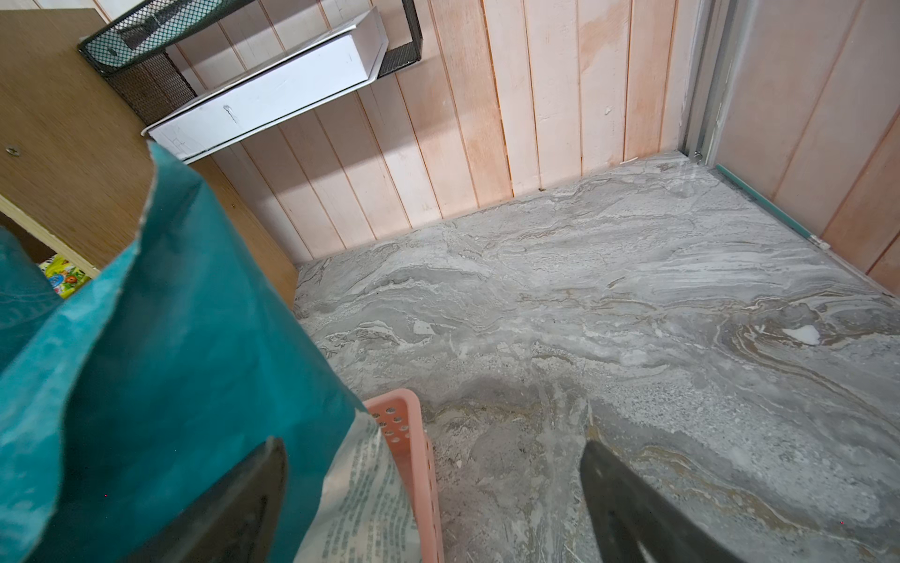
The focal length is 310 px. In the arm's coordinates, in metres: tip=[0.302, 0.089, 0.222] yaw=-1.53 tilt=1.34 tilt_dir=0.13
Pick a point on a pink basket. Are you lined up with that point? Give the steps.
Pink basket: at (395, 409)
Where the gripper would land if it went straight down: below the image
Offset right in the image ≈ -0.089 m
Offset up in the image ≈ 0.101 m
Image right, in the arm's axes = (cos(yaw), sin(yaw)) = (cos(-1.53), sin(-1.53)) = (0.041, -0.999)
Image up, in the arm's axes = (-sin(yaw), cos(yaw)) = (0.999, 0.041)
Move = offset right × image right + offset up × image up = -0.089 × (0.041, -0.999) + 0.101 × (0.999, 0.041) = (0.097, 0.093) m
Target = tip + move = (0.302, 0.089) + (0.097, 0.093) = (0.399, 0.182) m
Length of the move = √(0.097² + 0.093²) = 0.134 m
Lined up (within 0.02 m)? 0.134 ≥ 0.02, so no
